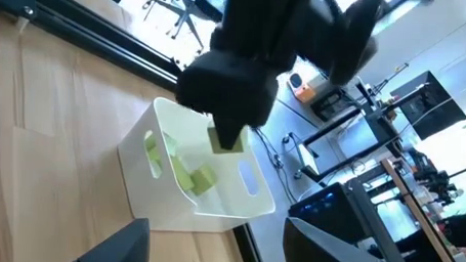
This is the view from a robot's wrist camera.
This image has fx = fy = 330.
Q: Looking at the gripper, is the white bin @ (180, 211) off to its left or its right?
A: left
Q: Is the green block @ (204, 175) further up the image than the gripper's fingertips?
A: yes
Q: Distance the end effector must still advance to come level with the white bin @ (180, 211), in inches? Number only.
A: 8.6
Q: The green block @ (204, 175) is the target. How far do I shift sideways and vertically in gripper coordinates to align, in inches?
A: right: 0.4 and down: 4.4
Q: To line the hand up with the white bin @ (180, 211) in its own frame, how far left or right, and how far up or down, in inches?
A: left: 0.8 and down: 4.1
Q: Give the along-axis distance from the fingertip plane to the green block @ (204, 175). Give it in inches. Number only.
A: 13.7
